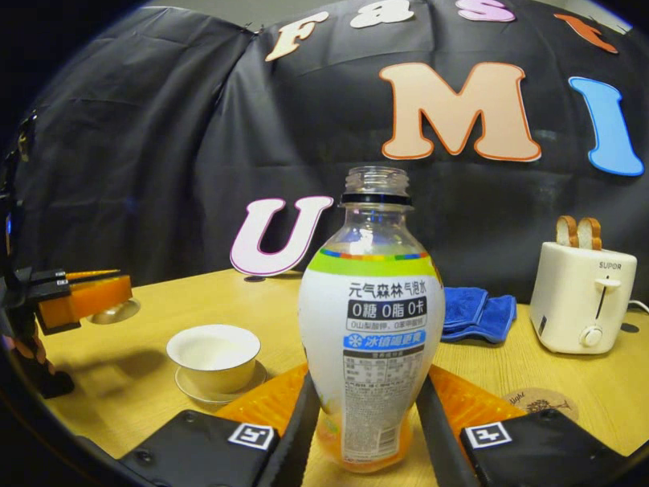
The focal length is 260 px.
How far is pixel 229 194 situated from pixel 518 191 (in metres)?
0.94

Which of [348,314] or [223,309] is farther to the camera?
[223,309]

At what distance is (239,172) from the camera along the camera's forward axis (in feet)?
3.04

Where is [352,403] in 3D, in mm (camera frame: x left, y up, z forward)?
(-9, -77, 91)

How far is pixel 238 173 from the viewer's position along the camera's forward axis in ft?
3.04

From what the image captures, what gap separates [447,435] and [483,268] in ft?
2.04

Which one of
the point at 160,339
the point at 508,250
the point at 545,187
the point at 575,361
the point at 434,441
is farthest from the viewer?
the point at 508,250

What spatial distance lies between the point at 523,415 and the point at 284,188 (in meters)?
0.89

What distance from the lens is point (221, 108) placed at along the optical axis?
92.0 centimetres

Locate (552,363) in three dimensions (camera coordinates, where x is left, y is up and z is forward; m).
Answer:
(-0.305, -0.191, 0.215)

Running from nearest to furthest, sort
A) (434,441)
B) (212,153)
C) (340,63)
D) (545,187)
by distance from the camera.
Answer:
(434,441), (545,187), (340,63), (212,153)

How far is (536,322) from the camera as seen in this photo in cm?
30.8

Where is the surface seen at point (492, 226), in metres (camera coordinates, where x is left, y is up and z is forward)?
(-0.410, 0.053, 0.537)

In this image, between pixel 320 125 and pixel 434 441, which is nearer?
pixel 434 441

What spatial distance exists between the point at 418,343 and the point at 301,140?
860 millimetres

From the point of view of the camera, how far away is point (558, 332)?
0.23 meters

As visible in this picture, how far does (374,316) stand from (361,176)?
64 mm

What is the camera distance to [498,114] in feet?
1.50

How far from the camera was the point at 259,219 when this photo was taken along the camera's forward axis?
89.3cm

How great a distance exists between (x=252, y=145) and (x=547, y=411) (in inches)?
41.69

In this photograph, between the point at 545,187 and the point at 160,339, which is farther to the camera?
the point at 545,187

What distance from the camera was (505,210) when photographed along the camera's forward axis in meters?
0.51

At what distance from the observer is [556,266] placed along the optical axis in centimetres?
26.3
